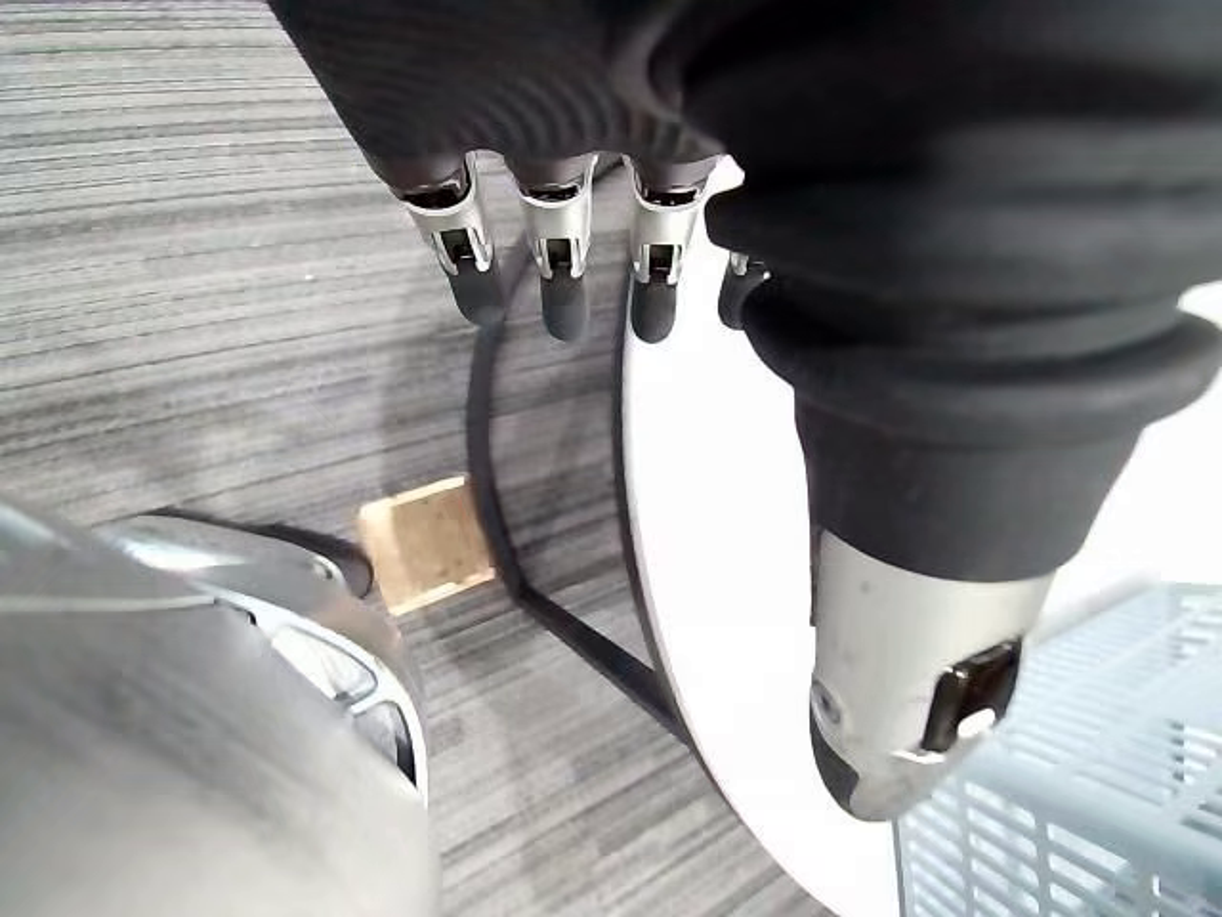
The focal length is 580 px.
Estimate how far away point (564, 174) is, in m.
0.129
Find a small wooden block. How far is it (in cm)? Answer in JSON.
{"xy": [430, 539], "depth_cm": 57.9}
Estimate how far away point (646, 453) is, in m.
0.262
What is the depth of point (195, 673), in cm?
16.0
